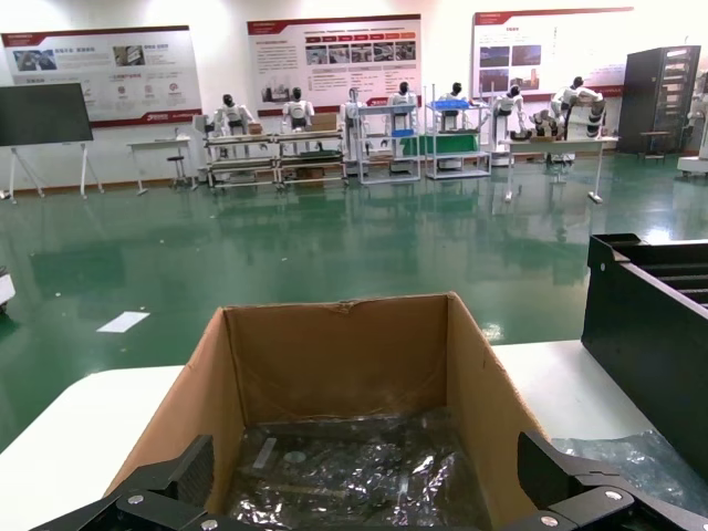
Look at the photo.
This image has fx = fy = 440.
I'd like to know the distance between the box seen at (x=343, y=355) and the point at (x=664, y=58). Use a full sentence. Taking depth into account, the box seen at (x=343, y=355) and the point at (x=664, y=58) are 723 cm apart.
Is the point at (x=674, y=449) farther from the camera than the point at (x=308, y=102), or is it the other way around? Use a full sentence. Between the point at (x=674, y=449) and the point at (x=308, y=102), the object deeper in the scene is the point at (x=308, y=102).
